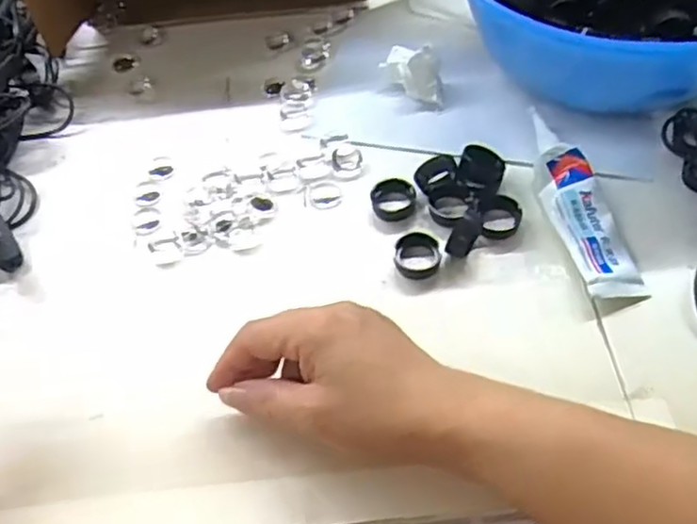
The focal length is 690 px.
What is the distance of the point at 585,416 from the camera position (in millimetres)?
307

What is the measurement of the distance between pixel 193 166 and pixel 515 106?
227 mm

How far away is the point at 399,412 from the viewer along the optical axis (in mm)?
305

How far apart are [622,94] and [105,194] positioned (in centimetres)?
34.8

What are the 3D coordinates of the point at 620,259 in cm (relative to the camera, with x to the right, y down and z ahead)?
(15.6, -0.1, 39.7)

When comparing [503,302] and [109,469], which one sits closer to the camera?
[109,469]

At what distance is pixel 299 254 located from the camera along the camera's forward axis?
1.398ft

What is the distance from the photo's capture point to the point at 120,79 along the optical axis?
21.60 inches

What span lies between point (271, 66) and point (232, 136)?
0.277ft

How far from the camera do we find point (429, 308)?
1.314 ft

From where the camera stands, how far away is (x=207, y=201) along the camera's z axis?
45.4 cm

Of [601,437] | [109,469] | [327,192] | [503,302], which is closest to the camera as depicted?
[601,437]

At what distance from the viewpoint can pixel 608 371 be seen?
36.4cm

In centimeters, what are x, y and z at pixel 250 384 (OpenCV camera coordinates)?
(-4.9, 6.1, 34.1)

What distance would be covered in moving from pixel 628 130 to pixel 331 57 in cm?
22.8

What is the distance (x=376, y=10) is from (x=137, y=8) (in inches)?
8.08

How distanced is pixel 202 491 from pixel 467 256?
0.656 feet

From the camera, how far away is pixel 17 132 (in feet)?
1.65

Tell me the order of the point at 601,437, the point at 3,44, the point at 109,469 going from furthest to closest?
the point at 3,44 → the point at 109,469 → the point at 601,437

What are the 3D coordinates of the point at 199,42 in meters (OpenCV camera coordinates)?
(-0.123, -0.180, 0.568)

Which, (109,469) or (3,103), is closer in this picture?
(109,469)

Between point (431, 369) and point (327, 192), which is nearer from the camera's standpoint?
point (431, 369)

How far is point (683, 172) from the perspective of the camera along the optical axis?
1.418 feet
